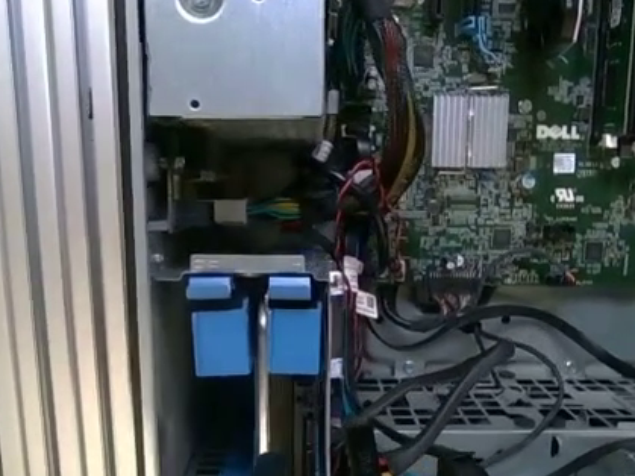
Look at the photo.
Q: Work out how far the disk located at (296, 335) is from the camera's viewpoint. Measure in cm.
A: 23.4 centimetres
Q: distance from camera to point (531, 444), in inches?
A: 11.7 inches
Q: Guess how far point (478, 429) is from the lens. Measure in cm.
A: 30.0 centimetres
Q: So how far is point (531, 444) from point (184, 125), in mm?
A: 227 millimetres
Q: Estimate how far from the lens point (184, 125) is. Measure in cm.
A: 24.2 centimetres
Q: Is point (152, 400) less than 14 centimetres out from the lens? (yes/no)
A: no
